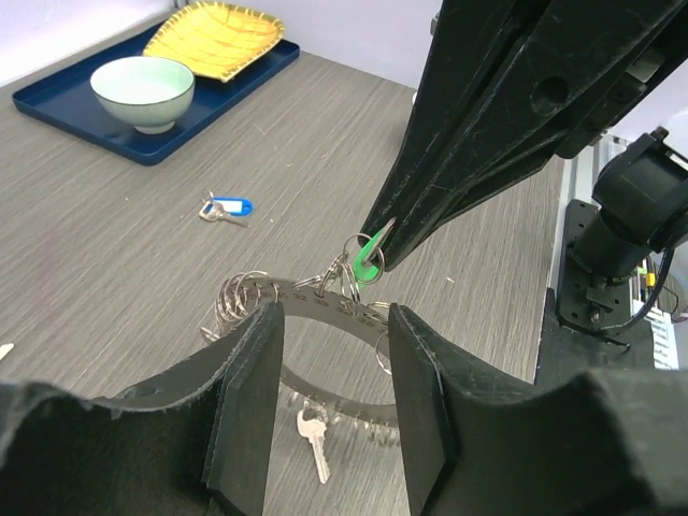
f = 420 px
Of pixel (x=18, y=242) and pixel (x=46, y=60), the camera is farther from pixel (x=46, y=60).
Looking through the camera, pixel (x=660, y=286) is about 38.8 centimetres away.
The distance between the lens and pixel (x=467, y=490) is 6.7 centimetres.
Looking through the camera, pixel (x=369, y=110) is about 60.9 centimetres away.
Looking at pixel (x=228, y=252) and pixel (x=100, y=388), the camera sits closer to pixel (x=100, y=388).
